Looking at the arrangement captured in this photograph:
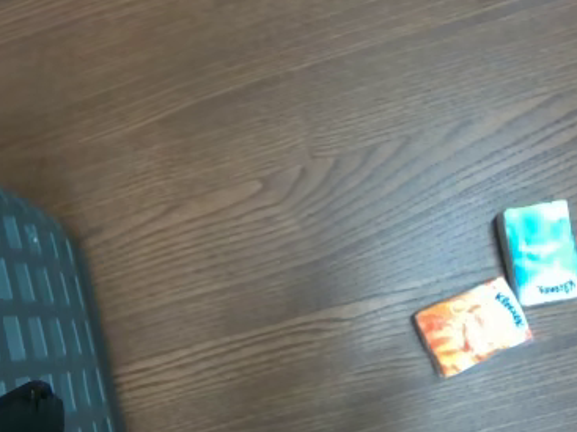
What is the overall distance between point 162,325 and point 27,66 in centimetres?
28.6

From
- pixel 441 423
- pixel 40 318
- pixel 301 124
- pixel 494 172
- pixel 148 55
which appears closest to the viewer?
pixel 40 318

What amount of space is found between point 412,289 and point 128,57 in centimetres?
33.7

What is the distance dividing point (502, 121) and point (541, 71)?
0.057 meters

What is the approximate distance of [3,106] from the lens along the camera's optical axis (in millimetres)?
509

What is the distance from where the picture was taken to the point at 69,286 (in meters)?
0.408

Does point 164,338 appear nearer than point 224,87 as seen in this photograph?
Yes

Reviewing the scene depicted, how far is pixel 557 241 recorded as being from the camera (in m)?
0.363

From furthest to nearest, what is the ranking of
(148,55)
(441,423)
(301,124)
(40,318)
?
(148,55)
(301,124)
(441,423)
(40,318)

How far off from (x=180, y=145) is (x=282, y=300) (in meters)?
0.167

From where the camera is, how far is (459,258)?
404 millimetres

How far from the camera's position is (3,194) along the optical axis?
35.4 centimetres

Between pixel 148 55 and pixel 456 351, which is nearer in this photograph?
pixel 456 351

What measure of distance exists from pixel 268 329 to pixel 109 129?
9.23 inches

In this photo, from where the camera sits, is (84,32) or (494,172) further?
(84,32)

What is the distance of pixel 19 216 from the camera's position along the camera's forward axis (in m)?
0.362

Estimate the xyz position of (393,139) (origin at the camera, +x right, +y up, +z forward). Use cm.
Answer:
(9.1, 6.6, 43.3)

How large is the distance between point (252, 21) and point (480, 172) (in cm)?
24.8

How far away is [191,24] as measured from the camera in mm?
490

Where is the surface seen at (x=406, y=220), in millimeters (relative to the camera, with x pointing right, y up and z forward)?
(98, -4, 418)

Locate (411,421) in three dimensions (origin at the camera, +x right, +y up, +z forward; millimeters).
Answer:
(96, -161, 386)

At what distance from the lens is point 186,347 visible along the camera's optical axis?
431 mm

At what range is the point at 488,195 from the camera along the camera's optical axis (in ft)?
1.342
